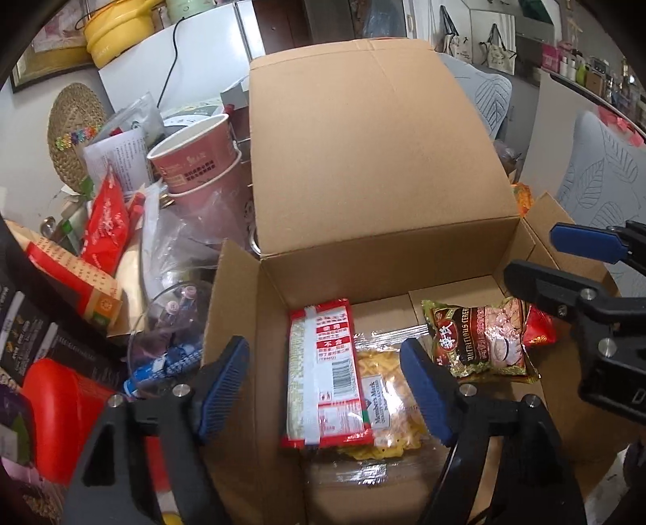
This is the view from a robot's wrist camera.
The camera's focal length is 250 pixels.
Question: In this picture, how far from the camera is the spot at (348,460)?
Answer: The depth is 0.143 meters.

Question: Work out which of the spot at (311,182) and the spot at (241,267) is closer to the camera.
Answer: The spot at (241,267).

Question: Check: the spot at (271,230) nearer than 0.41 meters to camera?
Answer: yes

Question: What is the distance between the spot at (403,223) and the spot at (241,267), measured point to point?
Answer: Approximately 0.120 meters.

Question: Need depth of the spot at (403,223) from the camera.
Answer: Close to 0.176 meters.

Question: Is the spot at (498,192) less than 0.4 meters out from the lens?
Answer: yes

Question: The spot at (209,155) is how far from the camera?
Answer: That's 0.180 meters.

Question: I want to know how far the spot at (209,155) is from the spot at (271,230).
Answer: 0.091 meters or so.

